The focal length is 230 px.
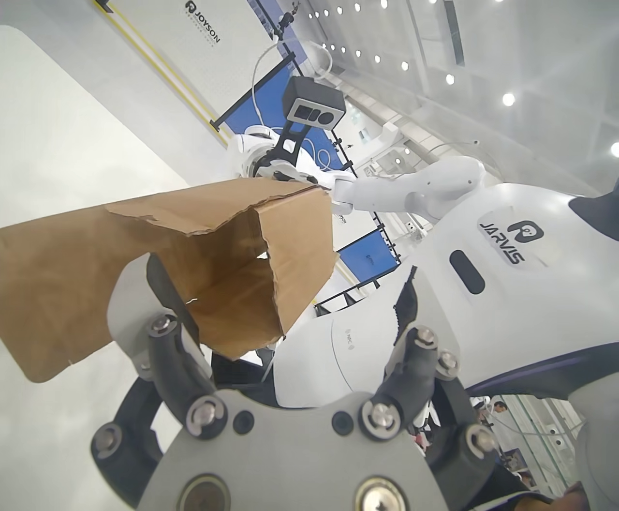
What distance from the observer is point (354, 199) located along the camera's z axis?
0.51 m

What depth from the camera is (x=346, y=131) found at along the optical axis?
5.91 metres

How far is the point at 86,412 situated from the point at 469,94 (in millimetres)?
6024

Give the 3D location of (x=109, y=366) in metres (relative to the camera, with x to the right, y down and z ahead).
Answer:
(-0.240, 0.137, 0.284)

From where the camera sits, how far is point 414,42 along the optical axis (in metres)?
4.20

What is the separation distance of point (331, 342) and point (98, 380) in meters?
0.36

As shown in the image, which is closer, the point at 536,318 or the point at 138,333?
the point at 138,333

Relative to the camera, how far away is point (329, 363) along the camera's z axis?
435 millimetres

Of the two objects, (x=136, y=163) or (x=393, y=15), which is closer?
(x=136, y=163)

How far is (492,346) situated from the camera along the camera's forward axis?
0.850ft

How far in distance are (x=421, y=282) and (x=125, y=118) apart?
81.37 inches

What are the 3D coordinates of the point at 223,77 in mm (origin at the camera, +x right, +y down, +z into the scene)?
(-766, -1918, 2349)

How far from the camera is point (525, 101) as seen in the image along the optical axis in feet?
10.55

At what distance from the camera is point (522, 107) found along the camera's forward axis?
3.31m

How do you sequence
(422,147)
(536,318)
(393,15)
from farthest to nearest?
(422,147) > (393,15) > (536,318)

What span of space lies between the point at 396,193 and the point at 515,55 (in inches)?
188.77

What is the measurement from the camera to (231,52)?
86.42 inches
